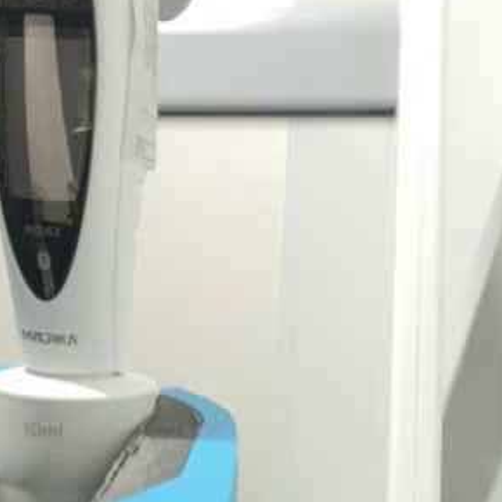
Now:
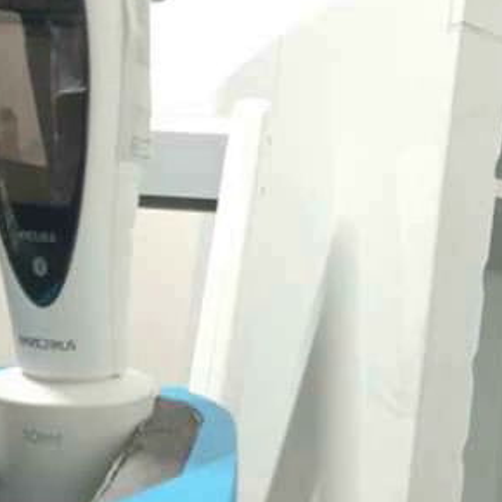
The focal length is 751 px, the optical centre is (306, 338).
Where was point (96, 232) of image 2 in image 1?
moved
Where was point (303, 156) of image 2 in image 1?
[453, 54]
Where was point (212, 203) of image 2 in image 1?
[388, 110]
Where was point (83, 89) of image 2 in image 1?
moved
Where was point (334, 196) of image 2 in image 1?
out of view
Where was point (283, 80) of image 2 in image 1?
out of view
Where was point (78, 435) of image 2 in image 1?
moved
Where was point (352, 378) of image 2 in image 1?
out of view
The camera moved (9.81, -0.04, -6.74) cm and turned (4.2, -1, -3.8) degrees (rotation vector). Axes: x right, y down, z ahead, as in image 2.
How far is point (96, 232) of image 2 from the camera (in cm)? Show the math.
In image 1: it moved, so can't triangulate
Depth by eye ~ 11.1 cm
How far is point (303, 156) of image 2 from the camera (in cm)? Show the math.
In image 1: (453, 54)
Lens distortion: small
With the camera's turn undone = (453, 54) rotated by (-4.2, 1, 3.8) degrees = (479, 125)
Parallax in x = 479 - 303 = 176 px
Pixels from centre = 479 - 306 = 173 px
Depth = (focal length * move right - pixels from centre * move ahead) / parallax = (751 * 9.81 - 173 * (-6.74)) / 176 = (7367.31 - (-1166.02)) / 176 = 8533.33 / 176 = 48.5 cm
